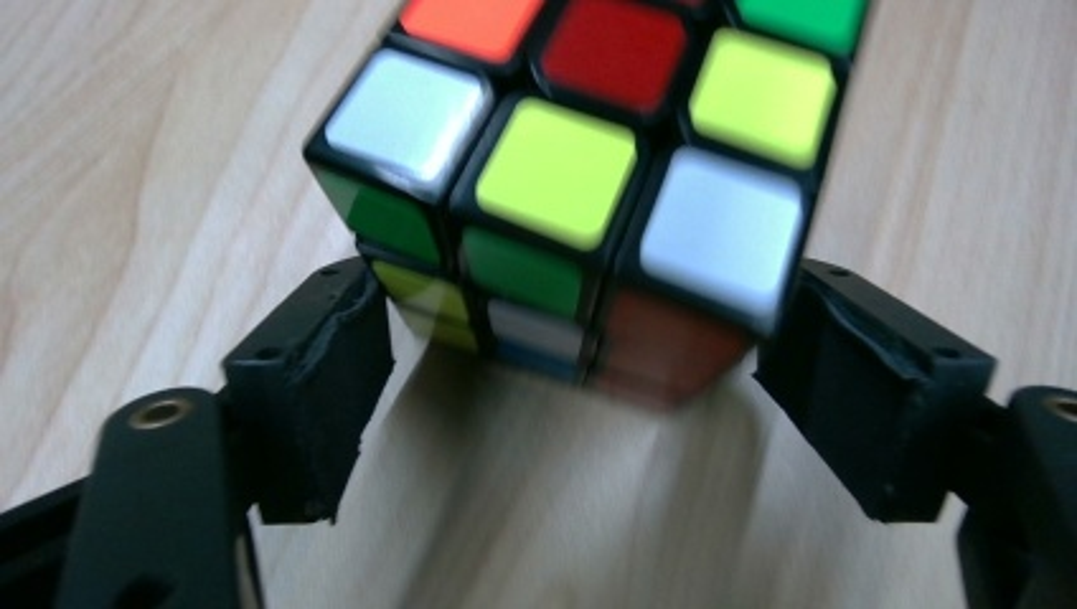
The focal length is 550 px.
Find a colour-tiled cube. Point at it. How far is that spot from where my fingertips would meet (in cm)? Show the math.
Where the fingertips would meet: at (587, 314), depth ≈ 11.2 cm
Colour-tiled cube: at (567, 145), depth ≈ 6.4 cm
Ahead = object depth - fingertip depth = 6.4 - 11.2 = -4.8 cm
Right of the fingertips ≈ -0.7 cm
Down from the fingertips ≈ -2.0 cm
Straight-line distance = √(ahead² + right² + down²) = √((-4.8)² + (-0.7)² + (-2.0)²) = 5.2 cm
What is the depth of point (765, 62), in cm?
6.7
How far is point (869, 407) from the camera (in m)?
0.070
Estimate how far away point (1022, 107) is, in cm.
13.6
